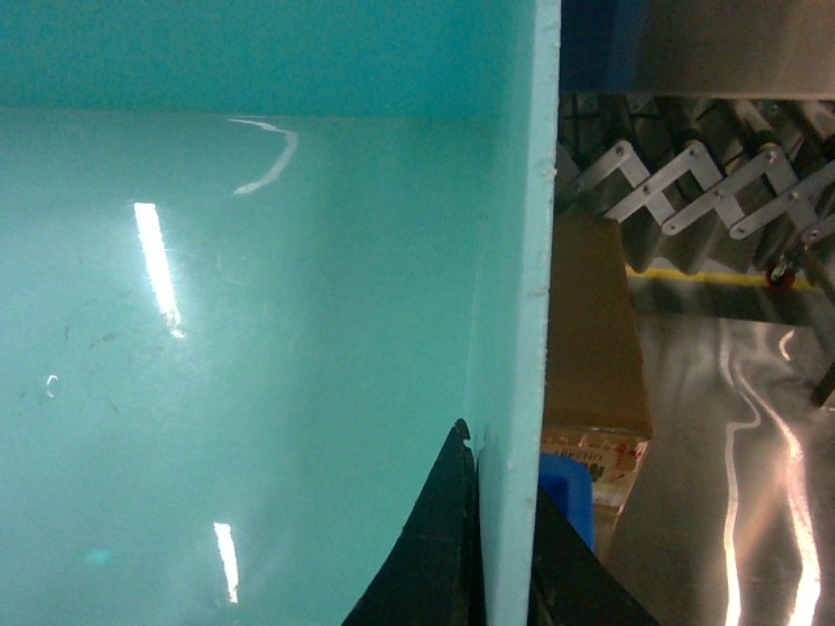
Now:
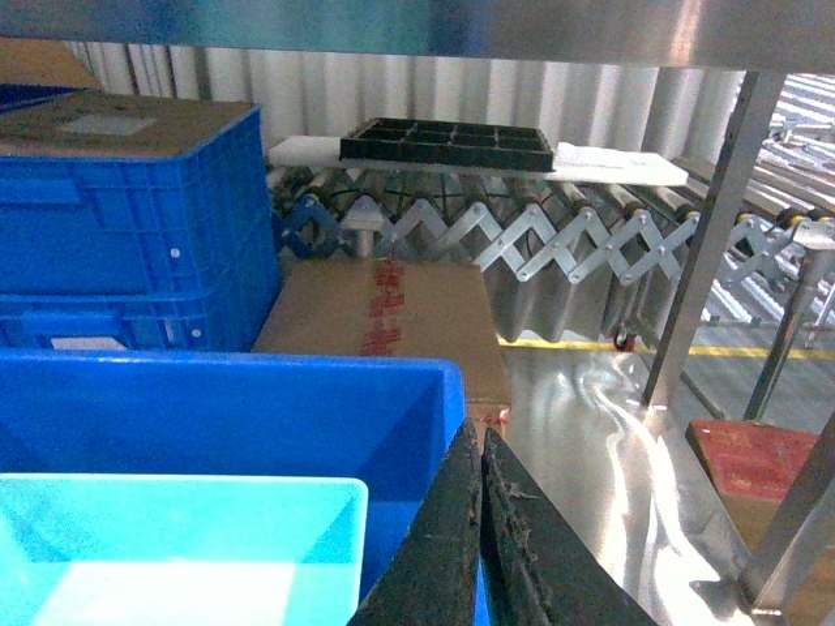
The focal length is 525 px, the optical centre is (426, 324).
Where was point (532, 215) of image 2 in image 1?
[693, 156]
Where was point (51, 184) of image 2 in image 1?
hidden
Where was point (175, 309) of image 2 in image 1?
hidden
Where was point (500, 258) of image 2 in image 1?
[641, 209]
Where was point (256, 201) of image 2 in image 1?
hidden
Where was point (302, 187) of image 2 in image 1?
hidden
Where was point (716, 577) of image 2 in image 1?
out of view
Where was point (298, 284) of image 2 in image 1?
hidden
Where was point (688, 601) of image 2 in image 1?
out of view
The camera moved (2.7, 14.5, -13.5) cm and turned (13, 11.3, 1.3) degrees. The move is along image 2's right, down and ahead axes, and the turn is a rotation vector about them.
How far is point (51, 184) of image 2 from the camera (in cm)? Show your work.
Same point in image 1: hidden, so can't triangulate
Depth: about 53.7 cm
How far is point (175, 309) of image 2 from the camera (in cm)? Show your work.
Same point in image 1: hidden, so can't triangulate
Depth: about 62.1 cm
